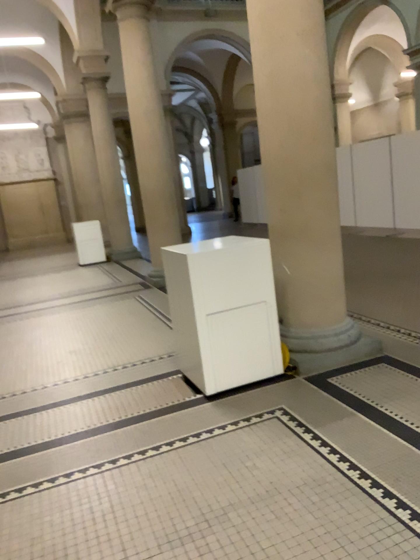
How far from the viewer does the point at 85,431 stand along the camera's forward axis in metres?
2.92

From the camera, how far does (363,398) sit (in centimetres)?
287

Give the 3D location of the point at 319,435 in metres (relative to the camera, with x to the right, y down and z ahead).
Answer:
(0.58, 0.84, 2.52)

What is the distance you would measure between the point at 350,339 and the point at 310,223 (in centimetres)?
92

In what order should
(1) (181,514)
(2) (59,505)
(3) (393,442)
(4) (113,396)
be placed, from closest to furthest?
(1) (181,514)
(2) (59,505)
(3) (393,442)
(4) (113,396)

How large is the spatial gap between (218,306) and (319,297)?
81 cm

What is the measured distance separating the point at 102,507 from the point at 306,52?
295 cm

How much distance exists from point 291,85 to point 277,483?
8.08ft

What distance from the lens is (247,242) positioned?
10.5 ft

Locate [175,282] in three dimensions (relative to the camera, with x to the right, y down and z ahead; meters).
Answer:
(-0.24, 0.03, 3.22)

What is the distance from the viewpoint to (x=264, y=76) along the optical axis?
3.20 meters

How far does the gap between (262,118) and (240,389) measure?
1.88 m

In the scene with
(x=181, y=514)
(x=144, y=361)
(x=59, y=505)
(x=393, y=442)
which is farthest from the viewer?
(x=144, y=361)

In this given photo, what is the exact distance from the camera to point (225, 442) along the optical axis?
8.47 feet

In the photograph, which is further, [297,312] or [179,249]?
[297,312]

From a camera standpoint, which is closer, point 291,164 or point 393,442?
point 393,442

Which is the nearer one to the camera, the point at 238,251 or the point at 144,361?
the point at 238,251

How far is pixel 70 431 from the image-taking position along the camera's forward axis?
295 cm

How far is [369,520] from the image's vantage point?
6.18 ft

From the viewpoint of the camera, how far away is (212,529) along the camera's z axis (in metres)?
1.93

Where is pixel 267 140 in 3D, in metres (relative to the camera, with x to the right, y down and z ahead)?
(0.39, -0.97, 3.29)

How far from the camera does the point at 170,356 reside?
4.05 metres

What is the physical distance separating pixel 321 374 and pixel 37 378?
2.32 meters
